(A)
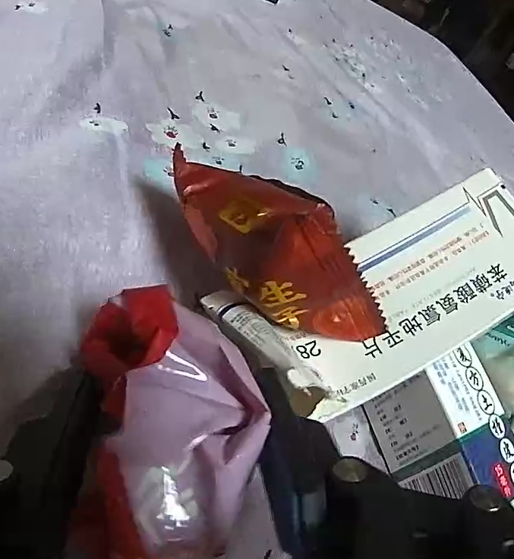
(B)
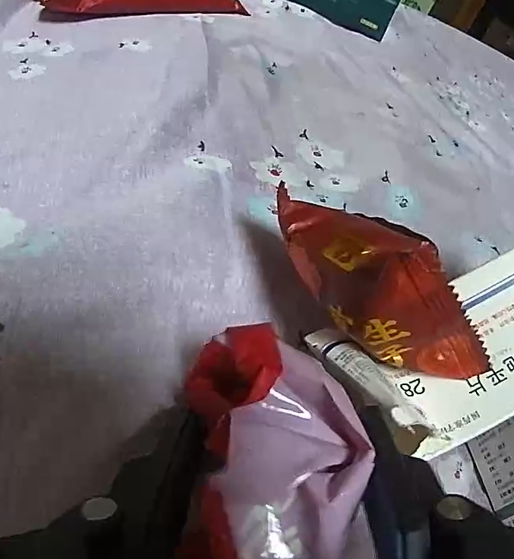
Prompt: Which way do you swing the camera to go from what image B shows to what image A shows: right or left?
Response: Right

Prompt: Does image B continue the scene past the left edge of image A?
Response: Yes

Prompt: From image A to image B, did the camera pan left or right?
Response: Left

